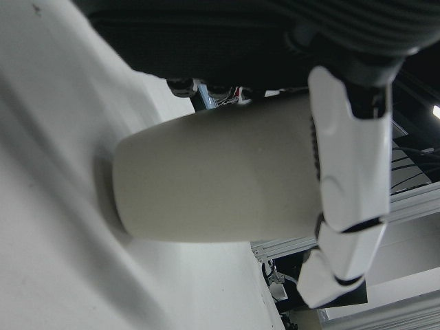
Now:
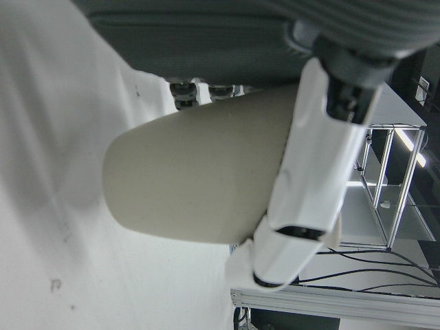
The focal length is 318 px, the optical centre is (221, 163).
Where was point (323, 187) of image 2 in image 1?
moved
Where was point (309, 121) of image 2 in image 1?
moved
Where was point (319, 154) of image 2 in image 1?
moved
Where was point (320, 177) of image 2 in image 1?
moved
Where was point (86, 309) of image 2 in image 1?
out of view
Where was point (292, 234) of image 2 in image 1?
on the gripper
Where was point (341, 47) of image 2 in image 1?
on the gripper
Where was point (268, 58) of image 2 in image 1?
on the gripper
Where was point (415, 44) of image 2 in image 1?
on the gripper
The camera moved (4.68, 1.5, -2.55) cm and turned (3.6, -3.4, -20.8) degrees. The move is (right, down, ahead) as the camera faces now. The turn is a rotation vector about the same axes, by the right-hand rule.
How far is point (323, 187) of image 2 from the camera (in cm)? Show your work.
Same point in image 1: it moved, so can't triangulate
Estimated depth: about 8.0 cm
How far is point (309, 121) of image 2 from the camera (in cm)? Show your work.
Same point in image 1: it moved, so can't triangulate
Estimated depth: about 7.5 cm
